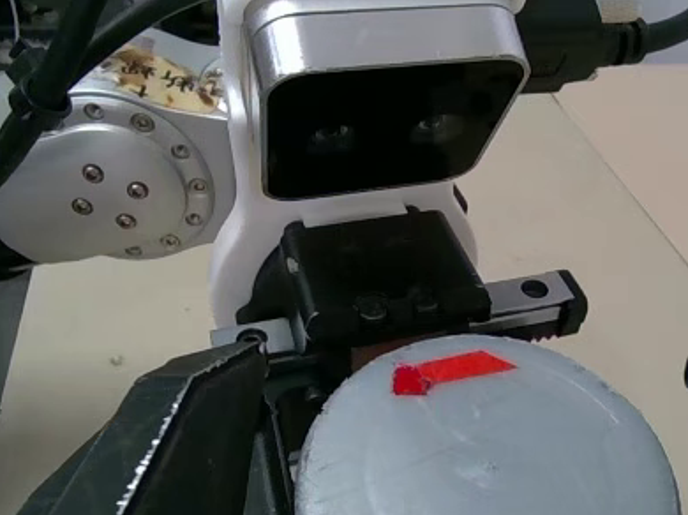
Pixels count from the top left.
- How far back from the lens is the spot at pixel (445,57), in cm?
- about 10 centimetres
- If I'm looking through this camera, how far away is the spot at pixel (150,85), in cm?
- about 20 centimetres
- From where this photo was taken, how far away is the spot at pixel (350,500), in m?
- about 0.08 metres
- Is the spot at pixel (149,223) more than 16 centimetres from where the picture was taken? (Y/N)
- Y
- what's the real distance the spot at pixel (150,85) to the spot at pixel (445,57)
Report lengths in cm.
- about 12 centimetres
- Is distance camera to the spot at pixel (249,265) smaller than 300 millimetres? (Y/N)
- Y
